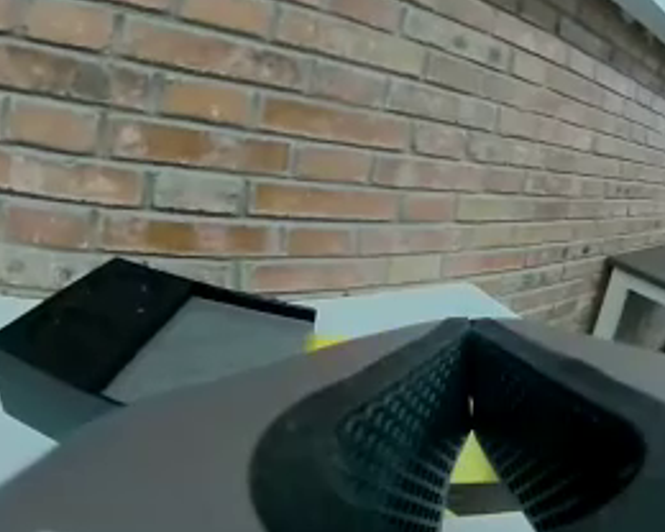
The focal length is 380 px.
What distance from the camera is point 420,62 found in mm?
529

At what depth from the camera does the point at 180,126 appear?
46.7cm

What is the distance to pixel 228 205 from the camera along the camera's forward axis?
0.534 meters

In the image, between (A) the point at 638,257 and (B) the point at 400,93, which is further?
(A) the point at 638,257

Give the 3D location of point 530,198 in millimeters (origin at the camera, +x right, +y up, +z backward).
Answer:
(419, 129, -750)

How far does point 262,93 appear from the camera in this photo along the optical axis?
480mm

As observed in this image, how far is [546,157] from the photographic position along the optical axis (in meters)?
0.719

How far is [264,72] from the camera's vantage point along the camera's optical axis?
468mm

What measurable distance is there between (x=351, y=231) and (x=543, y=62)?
1.671ft

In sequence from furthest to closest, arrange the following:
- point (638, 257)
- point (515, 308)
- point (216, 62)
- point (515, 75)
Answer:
1. point (638, 257)
2. point (515, 308)
3. point (515, 75)
4. point (216, 62)

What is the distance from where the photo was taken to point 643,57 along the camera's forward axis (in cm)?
72.2

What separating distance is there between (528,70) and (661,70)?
671 millimetres

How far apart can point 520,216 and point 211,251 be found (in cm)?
60.0

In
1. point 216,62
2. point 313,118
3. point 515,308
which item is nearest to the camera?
point 216,62

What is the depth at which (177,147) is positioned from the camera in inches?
18.78

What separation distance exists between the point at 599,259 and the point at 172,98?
113.0cm

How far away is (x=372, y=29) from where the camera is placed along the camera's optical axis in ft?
1.580

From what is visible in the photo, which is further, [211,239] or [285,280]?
[285,280]

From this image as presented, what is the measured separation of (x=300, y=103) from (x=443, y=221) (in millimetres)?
335

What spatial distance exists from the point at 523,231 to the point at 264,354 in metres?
0.620

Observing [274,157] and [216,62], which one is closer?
[216,62]

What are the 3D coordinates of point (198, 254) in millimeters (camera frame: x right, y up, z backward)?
(-180, 10, -549)

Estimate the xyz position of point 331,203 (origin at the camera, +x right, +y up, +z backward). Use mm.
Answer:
(-4, 91, -585)
